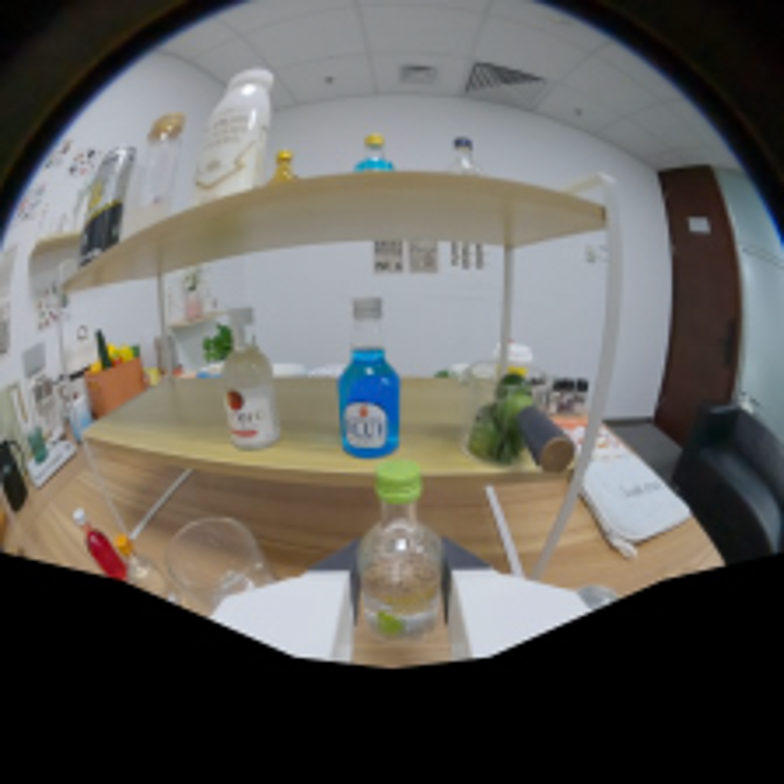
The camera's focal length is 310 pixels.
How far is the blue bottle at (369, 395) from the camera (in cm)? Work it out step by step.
True span ~ 9.7 cm
Edge pixels: (369, 299), (369, 456)
Span in pixels = 456 - 299 = 157 px
Distance = focal length * true span / span in pixels = 310 * 9.7 / 157 = 19.2 cm
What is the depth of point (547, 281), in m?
1.814
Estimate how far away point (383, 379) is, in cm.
18.1
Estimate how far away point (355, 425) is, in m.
0.185
